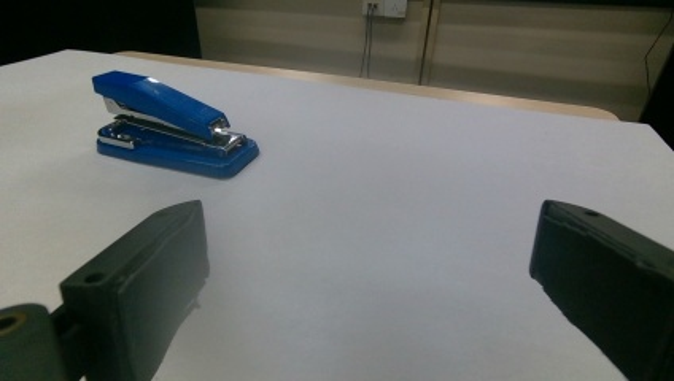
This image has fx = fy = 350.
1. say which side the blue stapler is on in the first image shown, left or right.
Left.
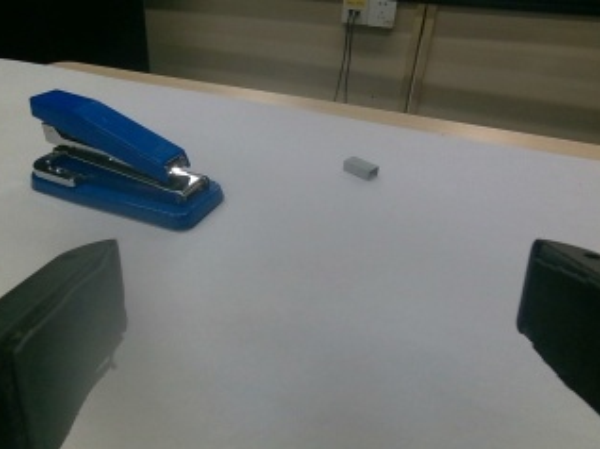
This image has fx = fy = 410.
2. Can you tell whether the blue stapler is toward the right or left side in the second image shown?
Left.
